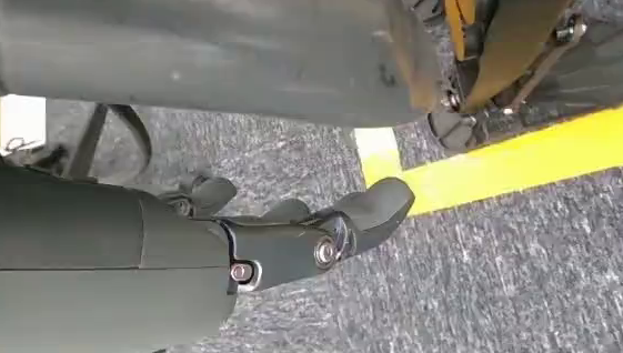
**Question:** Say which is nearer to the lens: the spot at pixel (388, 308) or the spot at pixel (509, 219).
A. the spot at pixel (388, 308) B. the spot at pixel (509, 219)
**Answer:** B.

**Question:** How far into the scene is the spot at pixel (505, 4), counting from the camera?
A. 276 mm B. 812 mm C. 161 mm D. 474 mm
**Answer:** A.

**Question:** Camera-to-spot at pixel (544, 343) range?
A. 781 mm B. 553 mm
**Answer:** B.

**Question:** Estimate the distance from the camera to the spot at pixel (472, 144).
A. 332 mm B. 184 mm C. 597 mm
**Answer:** C.

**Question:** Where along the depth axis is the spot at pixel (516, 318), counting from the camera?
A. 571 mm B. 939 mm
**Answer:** A.

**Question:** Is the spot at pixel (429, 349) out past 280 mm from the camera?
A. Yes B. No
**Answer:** A.

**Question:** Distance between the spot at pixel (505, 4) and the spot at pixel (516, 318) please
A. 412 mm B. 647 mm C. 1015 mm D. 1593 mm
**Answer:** A.

